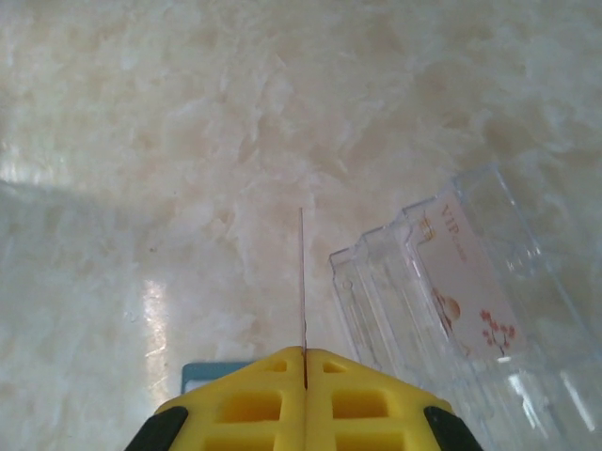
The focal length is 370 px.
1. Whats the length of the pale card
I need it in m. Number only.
0.085
